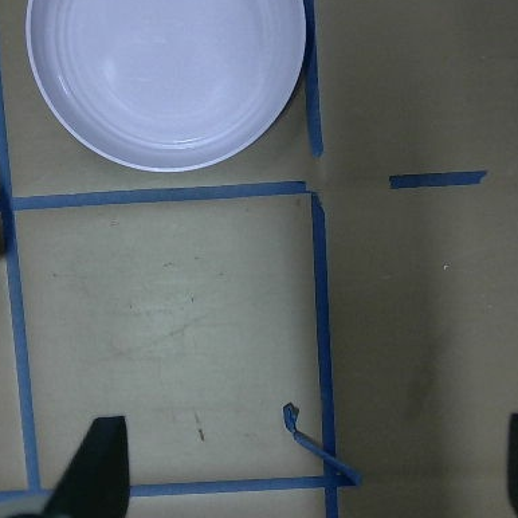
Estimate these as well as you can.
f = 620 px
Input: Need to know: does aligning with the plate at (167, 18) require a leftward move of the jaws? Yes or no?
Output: yes
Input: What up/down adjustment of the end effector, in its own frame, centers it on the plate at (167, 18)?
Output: 15.5 cm up
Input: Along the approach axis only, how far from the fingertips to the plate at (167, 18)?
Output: 31.2 cm
